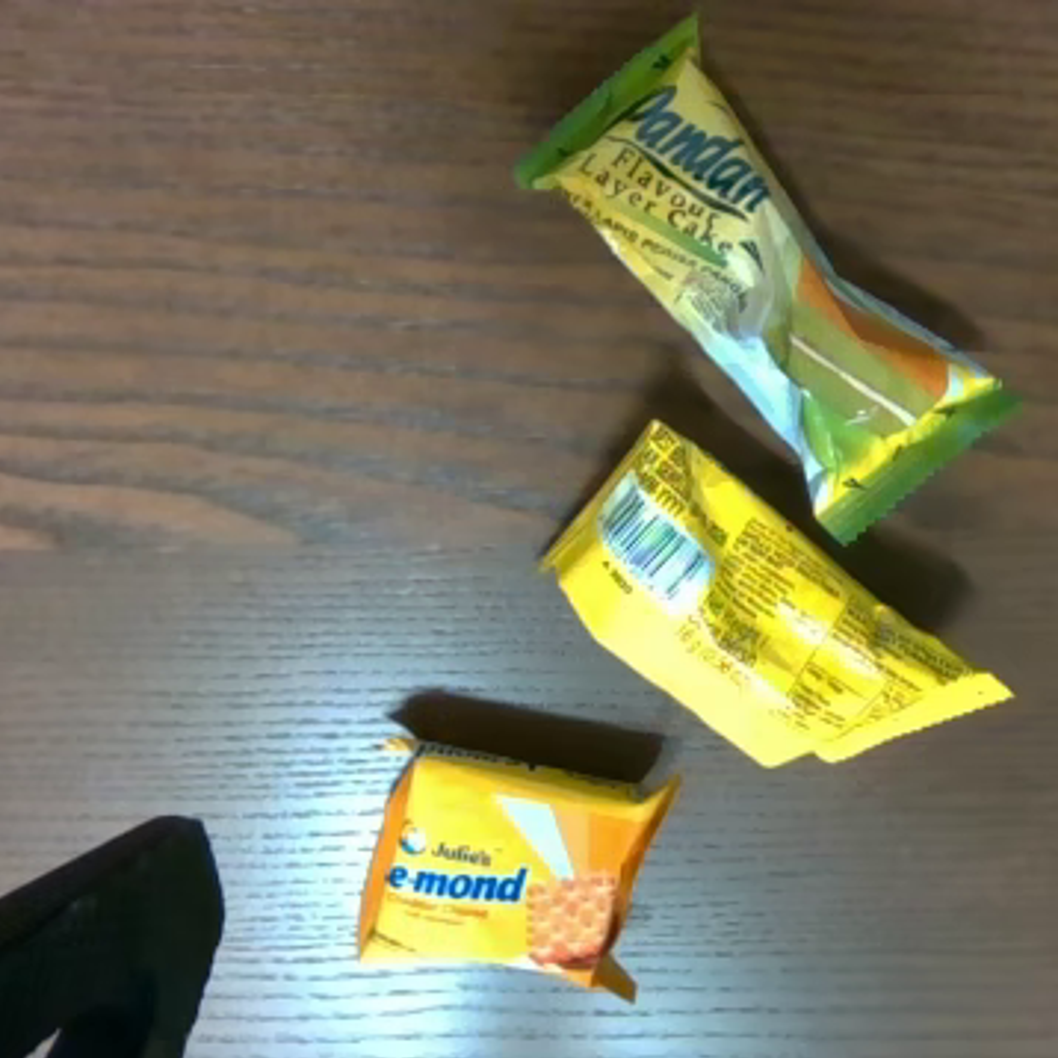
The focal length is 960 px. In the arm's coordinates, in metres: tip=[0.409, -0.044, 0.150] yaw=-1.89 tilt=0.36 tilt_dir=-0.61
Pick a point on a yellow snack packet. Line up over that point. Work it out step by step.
Yellow snack packet: at (698, 586)
Going straight down, the gripper lands at: (586, 609)
Gap right in the picture ~ 0.025 m
Gap up in the picture ~ 0.007 m
Picture right, in the arm's axes = (cos(yaw), sin(yaw)) = (cos(-1.89), sin(-1.89)) = (-0.314, -0.949)
Picture up, in the arm's axes = (-sin(yaw), cos(yaw)) = (0.949, -0.314)
Move = gap right * picture right + gap up * picture up = 0.025 * (-0.314, -0.949) + 0.007 * (0.949, -0.314) = (-0.001, -0.026) m
Target = tip + move = (0.409, -0.044) + (-0.001, -0.026) = (0.408, -0.070) m
Distance to move = sqrt((-0.001)**2 + (-0.026)**2) = 0.026 m
Already lined up (within 0.02 m)? 0.026 >= 0.02, so no
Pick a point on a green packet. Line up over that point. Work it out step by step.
Green packet: at (864, 388)
Going straight down, the gripper lands at: (586, 609)
Gap right in the picture ~ 0.061 m
Gap up in the picture ~ 0.053 m
Picture right, in the arm's axes = (cos(yaw), sin(yaw)) = (cos(-1.89), sin(-1.89)) = (-0.314, -0.949)
Picture up, in the arm's axes = (-sin(yaw), cos(yaw)) = (0.949, -0.314)
Move = gap right * picture right + gap up * picture up = 0.061 * (-0.314, -0.949) + 0.053 * (0.949, -0.314) = (0.031, -0.075) m
Target = tip + move = (0.409, -0.044) + (0.031, -0.075) = (0.440, -0.119) m
Distance to move = sqrt(0.031**2 + (-0.075)**2) = 0.081 m
Already lined up (within 0.02 m)? 0.081 >= 0.02, so no
